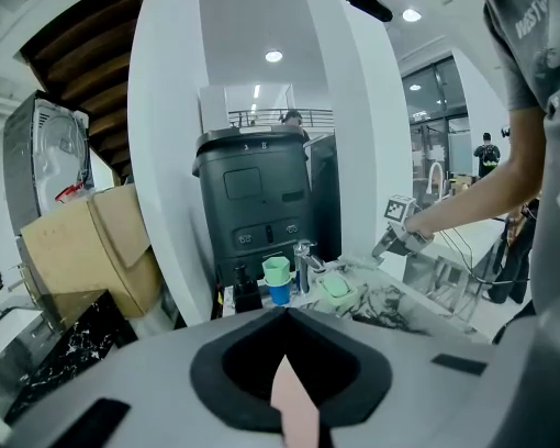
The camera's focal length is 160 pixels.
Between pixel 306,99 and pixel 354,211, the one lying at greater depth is pixel 306,99.
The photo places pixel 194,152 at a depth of 47.1 inches.
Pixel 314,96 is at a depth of 148.8 inches.
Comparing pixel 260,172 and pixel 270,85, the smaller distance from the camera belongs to pixel 260,172.
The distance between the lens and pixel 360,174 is 22.8 inches.
